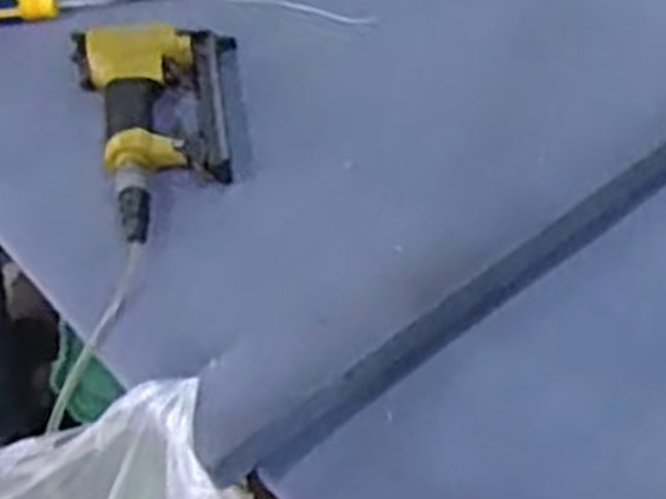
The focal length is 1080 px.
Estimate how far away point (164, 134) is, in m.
0.91
